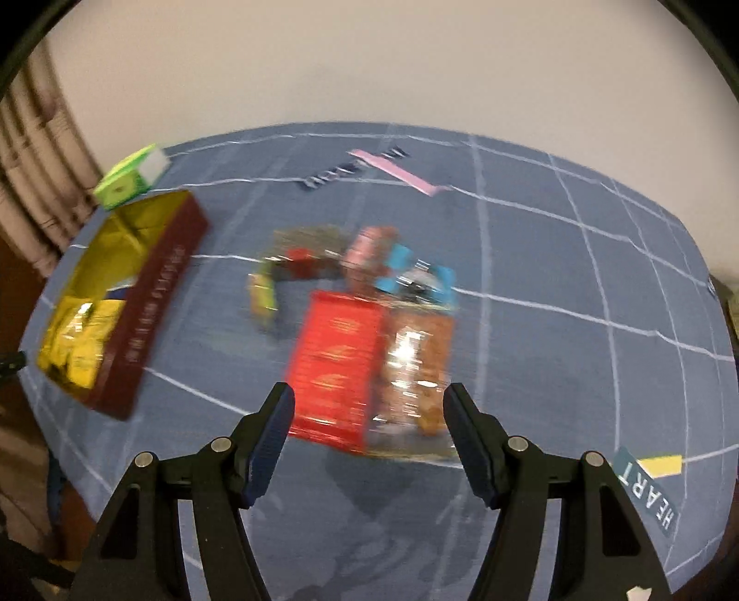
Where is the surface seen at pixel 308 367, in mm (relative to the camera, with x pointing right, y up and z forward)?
(-38, -34, 177)

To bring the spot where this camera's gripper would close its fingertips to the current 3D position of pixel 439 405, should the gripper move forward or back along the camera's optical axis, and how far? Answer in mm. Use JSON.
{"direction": "forward", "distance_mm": 25}

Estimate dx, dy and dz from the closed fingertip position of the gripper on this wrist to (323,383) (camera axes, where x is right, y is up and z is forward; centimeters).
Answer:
(-2.9, -0.6, 4.1)

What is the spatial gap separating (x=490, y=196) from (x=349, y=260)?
19.0 cm

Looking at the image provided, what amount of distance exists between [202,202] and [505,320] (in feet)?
1.215

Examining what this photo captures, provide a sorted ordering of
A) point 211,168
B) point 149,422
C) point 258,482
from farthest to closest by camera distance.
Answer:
point 211,168, point 149,422, point 258,482

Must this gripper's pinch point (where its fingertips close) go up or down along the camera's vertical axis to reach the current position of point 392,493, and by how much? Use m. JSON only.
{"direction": "down", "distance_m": 0.070}

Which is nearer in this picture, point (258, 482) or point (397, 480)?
point (258, 482)

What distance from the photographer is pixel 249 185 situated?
31.0 centimetres

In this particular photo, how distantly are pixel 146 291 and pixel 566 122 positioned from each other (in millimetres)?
564

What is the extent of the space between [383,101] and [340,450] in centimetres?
44.8

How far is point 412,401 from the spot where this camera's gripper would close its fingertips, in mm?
39

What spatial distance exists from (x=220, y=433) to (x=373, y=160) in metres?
0.326

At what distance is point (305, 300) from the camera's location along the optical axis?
21.8 cm

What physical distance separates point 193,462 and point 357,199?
26.8cm

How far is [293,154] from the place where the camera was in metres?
0.338

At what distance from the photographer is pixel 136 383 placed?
0.183 metres

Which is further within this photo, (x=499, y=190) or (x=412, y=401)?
(x=499, y=190)

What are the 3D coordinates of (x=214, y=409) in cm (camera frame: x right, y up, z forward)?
(-11.2, -6.9, 17.6)

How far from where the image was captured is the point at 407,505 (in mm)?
141

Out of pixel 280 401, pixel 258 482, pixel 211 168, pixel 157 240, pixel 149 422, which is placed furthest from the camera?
pixel 211 168

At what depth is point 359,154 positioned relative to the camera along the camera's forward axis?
0.323 metres

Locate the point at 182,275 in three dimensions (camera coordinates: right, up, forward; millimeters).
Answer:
(-189, 39, 242)

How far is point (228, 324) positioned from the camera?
0.211m

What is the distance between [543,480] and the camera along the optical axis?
0.182 ft

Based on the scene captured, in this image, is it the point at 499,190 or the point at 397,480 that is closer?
the point at 397,480

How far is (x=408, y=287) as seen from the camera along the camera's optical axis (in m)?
0.190
